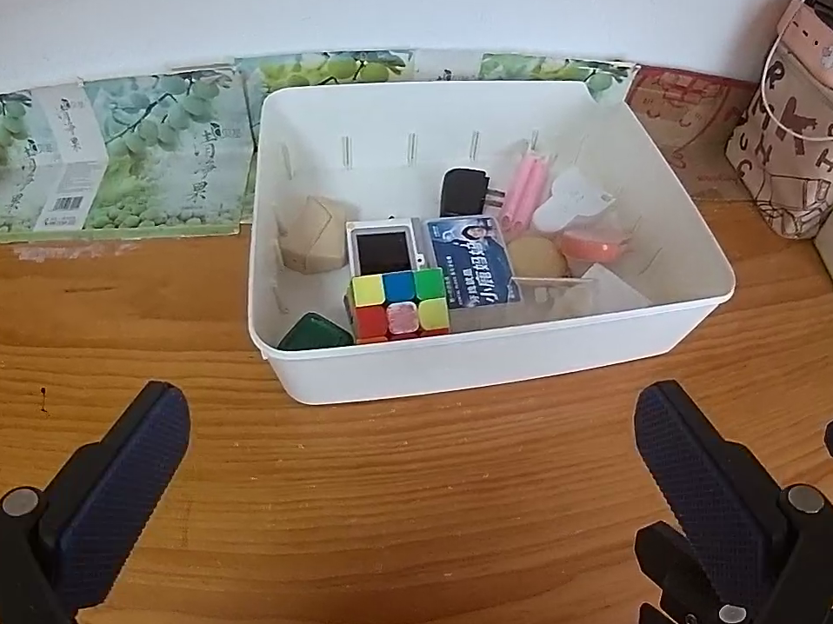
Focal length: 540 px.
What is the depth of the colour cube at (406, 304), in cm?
30.9
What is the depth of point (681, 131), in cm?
53.1
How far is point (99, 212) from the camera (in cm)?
43.4
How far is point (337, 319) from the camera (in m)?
0.38
